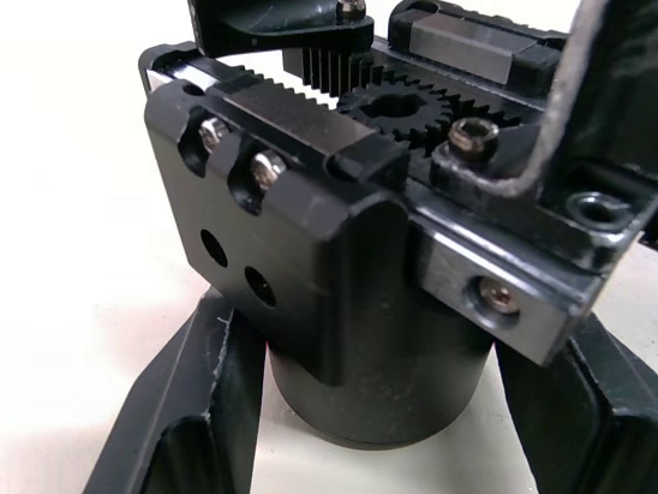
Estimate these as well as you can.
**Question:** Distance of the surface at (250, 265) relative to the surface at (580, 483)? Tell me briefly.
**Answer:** About 5.3 cm.

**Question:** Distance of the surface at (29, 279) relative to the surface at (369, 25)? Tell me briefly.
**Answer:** About 10.0 cm.

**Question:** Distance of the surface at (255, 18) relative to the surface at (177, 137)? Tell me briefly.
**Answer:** About 2.8 cm.

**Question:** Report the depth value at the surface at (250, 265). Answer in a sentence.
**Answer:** The surface at (250, 265) sits about 6.1 cm away.

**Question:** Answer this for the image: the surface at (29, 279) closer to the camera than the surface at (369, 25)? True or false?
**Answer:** false

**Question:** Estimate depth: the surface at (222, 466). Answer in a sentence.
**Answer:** I'd estimate 6.2 cm.

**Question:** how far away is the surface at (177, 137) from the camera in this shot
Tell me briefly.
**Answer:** Depth: 6.1 cm.

